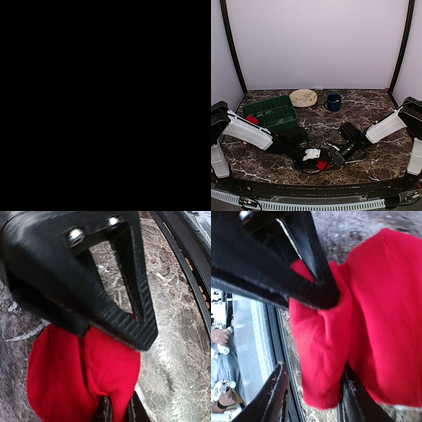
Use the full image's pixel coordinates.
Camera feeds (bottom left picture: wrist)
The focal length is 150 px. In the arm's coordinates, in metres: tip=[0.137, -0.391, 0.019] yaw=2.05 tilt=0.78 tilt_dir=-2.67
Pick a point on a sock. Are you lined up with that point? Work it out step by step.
Sock: pixel (119, 411)
Going straight down, the gripper lands at: (119, 396)
Error right in the image ≈ -0.001 m
Error up in the image ≈ -0.005 m
Image right, in the arm's axes = (cos(yaw), sin(yaw)) = (cos(2.05), sin(2.05)) = (-0.461, 0.887)
Image up, in the arm's axes = (-sin(yaw), cos(yaw)) = (-0.887, -0.461)
Move = error right × image right + error up × image up = -0.001 × (-0.461, 0.887) + (-0.005) × (-0.887, -0.461) = (0.005, 0.001) m
Goal = tip + move = (0.137, -0.391) + (0.005, 0.001) = (0.142, -0.390) m
Distance to move = √(0.005² + 0.001²) = 0.005 m
Lined up (within 0.02 m)? 0.005 < 0.02, so yes
